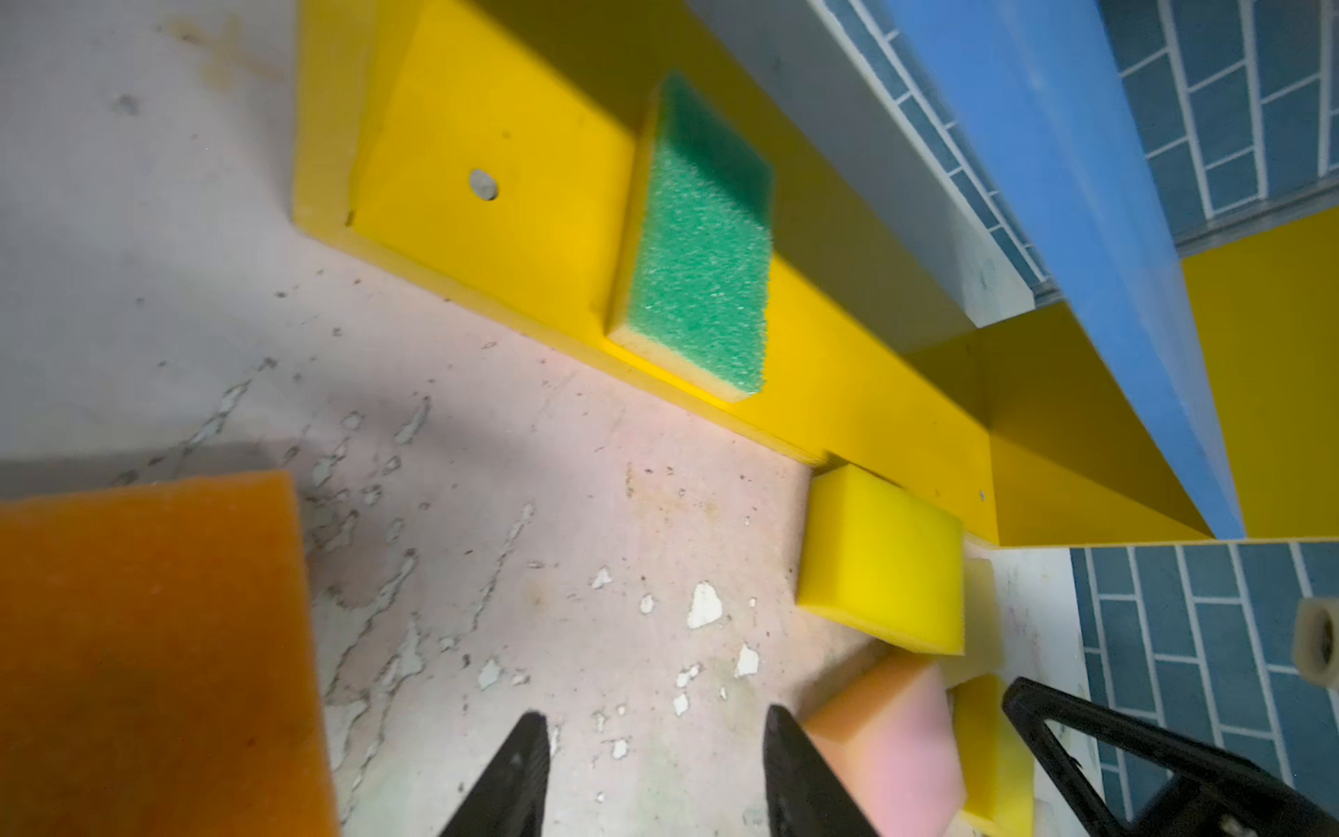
Between the green-topped sponge at pixel [690, 291] and the pink sponge at pixel [881, 734], the one that lies farther from the camera is the pink sponge.
Tip to tip, the green-topped sponge at pixel [690, 291] measures about 5 in.
The distance between the lens and the yellow sponge at pixel [881, 568] is 9 in.
The outer orange sponge at pixel [160, 702] sits 4 in from the camera.
